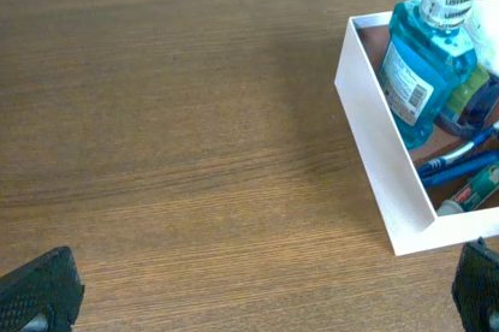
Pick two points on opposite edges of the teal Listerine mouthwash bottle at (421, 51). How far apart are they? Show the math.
True size ≈ 7.0 cm
Endpoints: (388, 44), (475, 64)
Size in the image = sqrt((475 - 388)^2 + (64 - 44)^2) = 89 px
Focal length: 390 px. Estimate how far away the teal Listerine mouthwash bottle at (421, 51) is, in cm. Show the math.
Distance from the camera = focal length * true size / size in the image = 390 * 7.0 / 89 = 30.7 cm
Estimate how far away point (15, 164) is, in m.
0.372
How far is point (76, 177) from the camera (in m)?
0.365
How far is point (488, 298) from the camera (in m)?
0.082
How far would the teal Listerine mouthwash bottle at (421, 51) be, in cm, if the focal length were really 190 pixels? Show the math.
Distance from the camera = focal length * true size / size in the image = 190 * 7.0 / 89 = 14.9 cm
